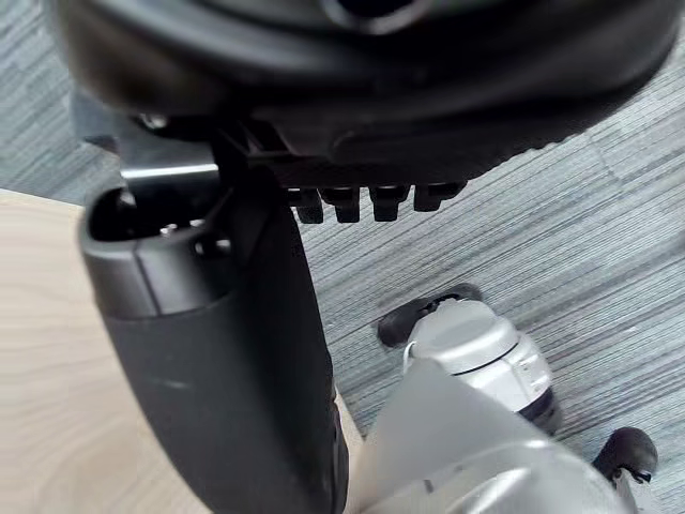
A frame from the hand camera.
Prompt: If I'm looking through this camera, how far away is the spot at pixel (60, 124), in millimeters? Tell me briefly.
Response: The depth is 759 mm.

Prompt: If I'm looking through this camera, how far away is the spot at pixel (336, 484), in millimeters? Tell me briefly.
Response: The depth is 85 mm.

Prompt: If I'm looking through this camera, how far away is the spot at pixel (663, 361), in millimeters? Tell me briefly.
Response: The depth is 529 mm.

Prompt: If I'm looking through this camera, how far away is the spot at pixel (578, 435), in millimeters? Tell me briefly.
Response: The depth is 549 mm.

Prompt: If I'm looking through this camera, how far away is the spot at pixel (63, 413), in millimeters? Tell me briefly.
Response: The depth is 206 mm.

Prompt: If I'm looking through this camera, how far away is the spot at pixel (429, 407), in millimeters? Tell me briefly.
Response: The depth is 185 mm.

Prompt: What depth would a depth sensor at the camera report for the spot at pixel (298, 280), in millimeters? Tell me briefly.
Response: 69 mm.

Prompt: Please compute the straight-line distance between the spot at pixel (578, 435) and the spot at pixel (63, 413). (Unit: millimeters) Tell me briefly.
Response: Approximately 701 mm.

